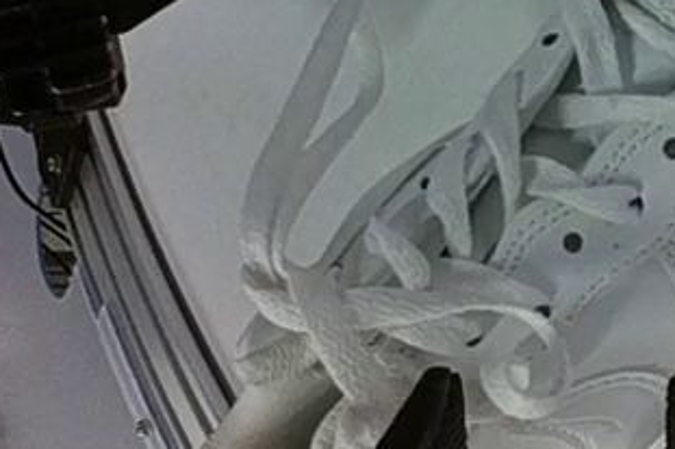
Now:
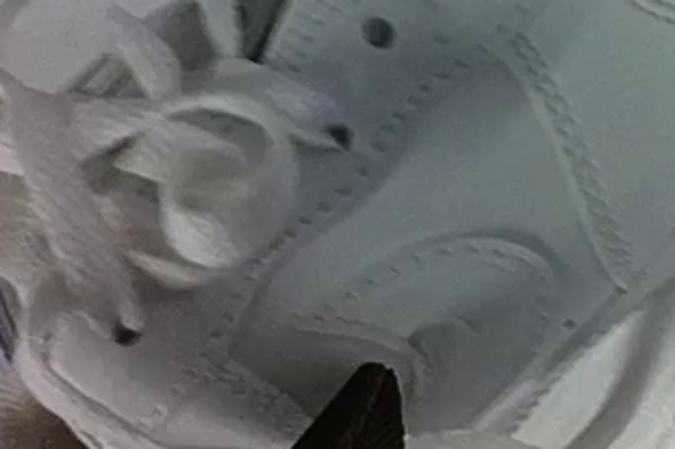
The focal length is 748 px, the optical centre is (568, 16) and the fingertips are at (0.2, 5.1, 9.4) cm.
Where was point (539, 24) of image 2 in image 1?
out of view
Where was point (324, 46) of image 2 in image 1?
[533, 252]
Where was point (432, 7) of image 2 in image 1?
[610, 226]
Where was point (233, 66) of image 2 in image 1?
[467, 264]
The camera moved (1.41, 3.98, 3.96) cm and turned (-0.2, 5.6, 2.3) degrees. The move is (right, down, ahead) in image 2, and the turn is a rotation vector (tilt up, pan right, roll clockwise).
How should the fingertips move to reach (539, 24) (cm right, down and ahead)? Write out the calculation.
In image 1: out of view, so can't triangulate
Estimated depth ≈ 10.1 cm
Right of the camera = (x - centre x) * depth / focal length = (539 - 568) * 10.1 / 748 = -0.4 cm
Down from the camera = (y - centre y) * depth / focal length = (24 - 16) * 10.1 / 748 = 0.1 cm
Offset = (right, down, depth) - fingertips = (-0.4, 0.1, 10.1) - (0.2, 5.1, 9.4) = (-0.6, -5.0, 0.7) cm
Between the fingers? no
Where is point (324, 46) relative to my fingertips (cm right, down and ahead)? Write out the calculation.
In image 1: (533, 252)
Lens distortion: small
Corrected for the turn = (533, 252) rotated by (0.2, -5.6, -2.3) degrees = (469, 254)
Parallax in y = 254 - 46 = 208 px
Pixels from centre = 254 - 16 = 238 px
Depth = (focal length * move down - pixels from centre * move ahead) / parallax = (748 * 3.98 - 238 * 3.96) / 208 = (2977.04 - 942.48) / 208 = 2034.56 / 208 = 9.8 cm
Right of the camera = (x - centre x) * depth / focal length = (324 - 568) * 9.8 / 748 = -3.2 cm
Down from the camera = (y - centre y) * depth / focal length = (46 - 16) * 9.8 / 748 = 0.4 cm
Offset = (right, down, depth) - fingertips = (-3.2, 0.4, 9.8) - (0.2, 5.1, 9.4) = (-3.4, -4.7, 0.4) cm
Between the fingers? no
